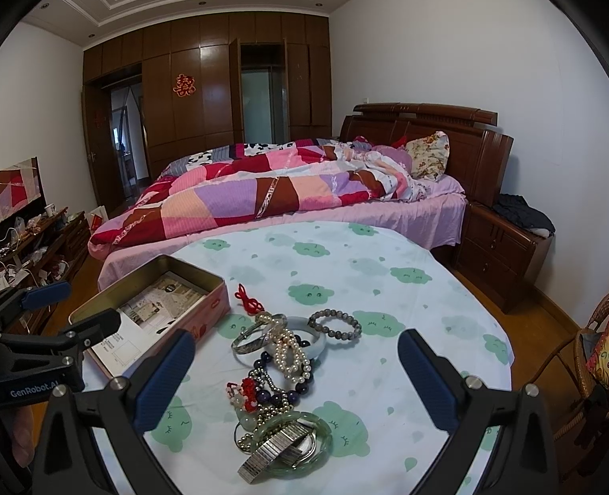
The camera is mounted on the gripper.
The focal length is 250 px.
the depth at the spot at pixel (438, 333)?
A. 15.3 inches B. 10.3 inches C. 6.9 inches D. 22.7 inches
B
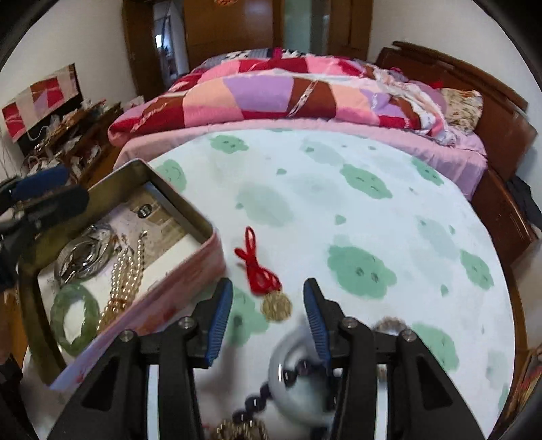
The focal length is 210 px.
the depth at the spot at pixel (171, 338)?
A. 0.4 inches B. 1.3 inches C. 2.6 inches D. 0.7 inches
C
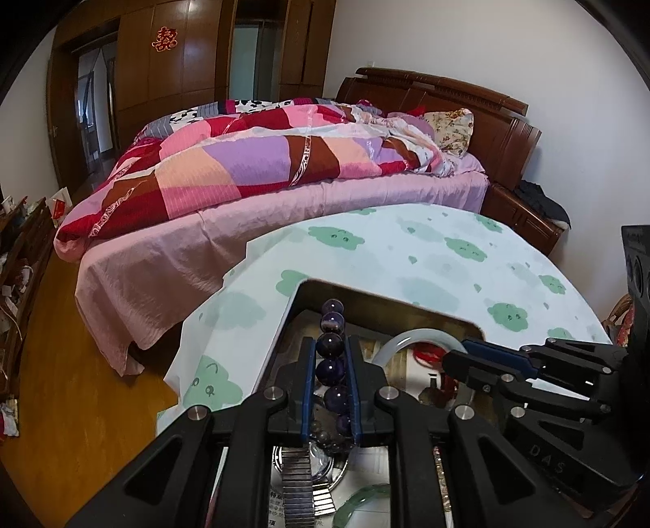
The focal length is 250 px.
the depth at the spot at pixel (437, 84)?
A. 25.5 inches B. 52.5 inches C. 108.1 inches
B
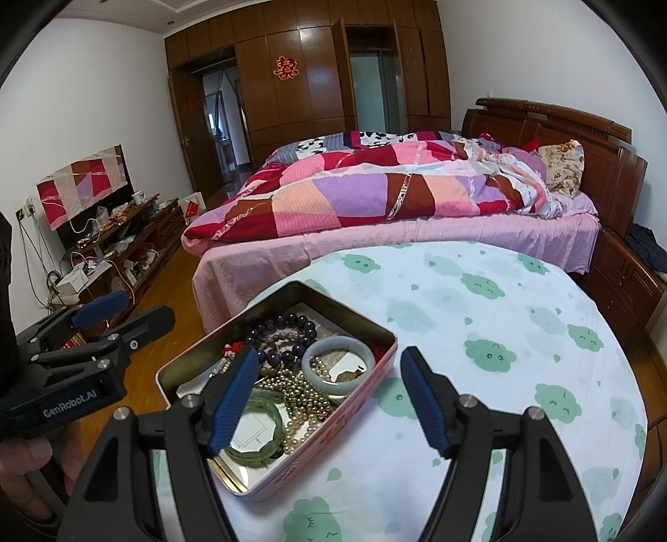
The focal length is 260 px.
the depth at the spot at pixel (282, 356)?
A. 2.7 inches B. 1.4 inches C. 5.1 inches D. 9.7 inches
D
